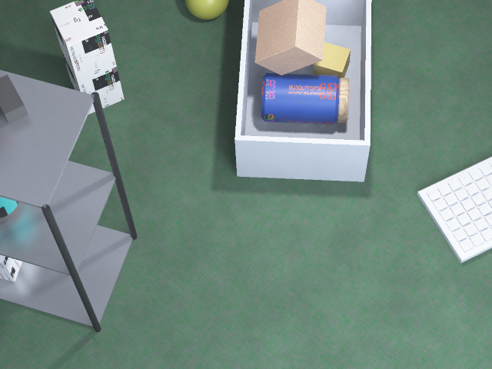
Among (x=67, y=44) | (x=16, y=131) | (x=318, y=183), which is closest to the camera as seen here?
(x=16, y=131)

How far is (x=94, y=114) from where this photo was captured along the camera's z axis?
1.79m

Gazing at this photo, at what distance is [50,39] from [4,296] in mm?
464

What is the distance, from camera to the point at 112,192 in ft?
5.68

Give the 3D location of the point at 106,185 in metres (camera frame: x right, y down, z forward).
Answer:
(-0.190, 0.002, 1.497)

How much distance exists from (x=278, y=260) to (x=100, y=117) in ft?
1.44

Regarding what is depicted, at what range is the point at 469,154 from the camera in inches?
68.79

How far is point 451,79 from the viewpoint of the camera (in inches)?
71.25

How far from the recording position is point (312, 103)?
1713mm

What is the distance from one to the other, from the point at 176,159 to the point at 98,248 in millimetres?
193

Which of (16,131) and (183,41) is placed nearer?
(16,131)

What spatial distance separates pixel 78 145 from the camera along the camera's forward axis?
1769 mm

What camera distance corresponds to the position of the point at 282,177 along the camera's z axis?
1734 millimetres

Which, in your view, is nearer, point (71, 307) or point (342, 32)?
point (71, 307)

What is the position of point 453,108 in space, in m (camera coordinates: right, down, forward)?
(0.337, -0.124, 1.786)

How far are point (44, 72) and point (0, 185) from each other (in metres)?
0.60

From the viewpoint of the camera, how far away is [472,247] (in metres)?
1.66
